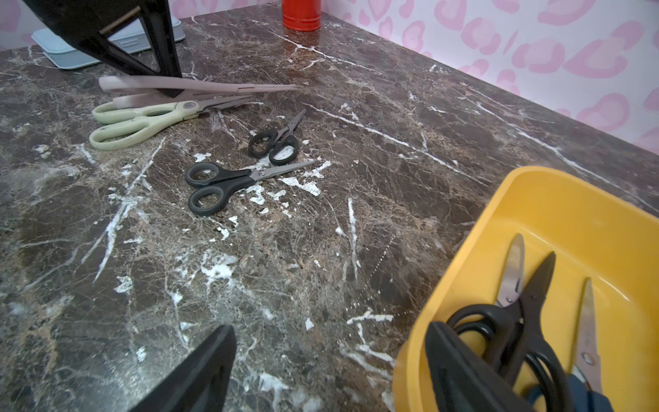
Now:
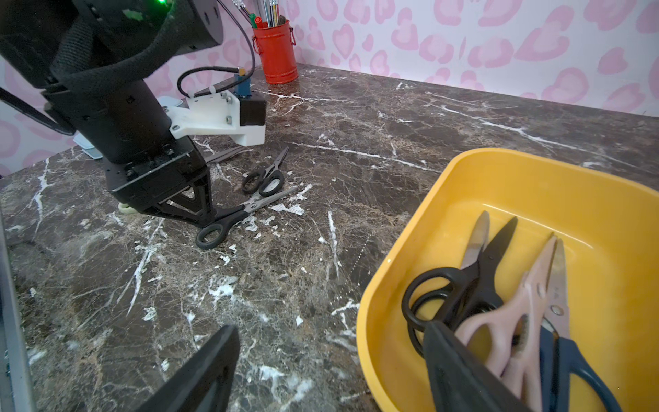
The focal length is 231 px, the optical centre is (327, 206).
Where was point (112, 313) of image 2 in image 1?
[74, 276]
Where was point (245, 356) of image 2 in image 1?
[243, 358]
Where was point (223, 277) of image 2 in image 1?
[220, 254]
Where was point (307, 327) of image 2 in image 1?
[318, 334]
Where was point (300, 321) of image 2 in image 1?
[310, 325]
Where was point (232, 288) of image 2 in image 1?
[230, 271]
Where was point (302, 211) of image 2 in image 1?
[318, 192]
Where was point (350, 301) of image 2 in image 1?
[369, 310]
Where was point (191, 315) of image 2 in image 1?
[177, 296]
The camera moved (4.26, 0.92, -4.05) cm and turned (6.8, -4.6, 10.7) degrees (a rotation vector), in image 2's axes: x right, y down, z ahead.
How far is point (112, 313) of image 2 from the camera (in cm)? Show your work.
In image 1: (74, 276)
Lens distortion: small, but non-square pixels can throw off triangulation
Depth ≈ 22.9 cm
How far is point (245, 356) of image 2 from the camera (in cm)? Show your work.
In image 1: (243, 358)
Lens distortion: small, but non-square pixels can throw off triangulation
Depth ≈ 19.1 cm
